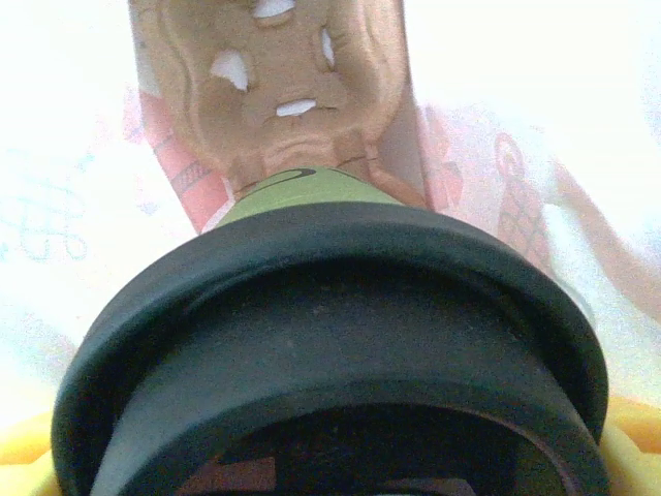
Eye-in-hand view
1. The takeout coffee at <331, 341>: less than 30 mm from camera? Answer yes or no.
No
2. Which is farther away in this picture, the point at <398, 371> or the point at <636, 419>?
The point at <636, 419>
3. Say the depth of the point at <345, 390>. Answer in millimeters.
About 46 mm
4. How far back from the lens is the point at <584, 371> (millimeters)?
About 65 mm
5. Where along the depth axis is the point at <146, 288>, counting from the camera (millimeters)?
About 56 mm
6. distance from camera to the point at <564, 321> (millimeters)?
About 60 mm
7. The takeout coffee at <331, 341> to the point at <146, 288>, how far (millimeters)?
About 27 mm
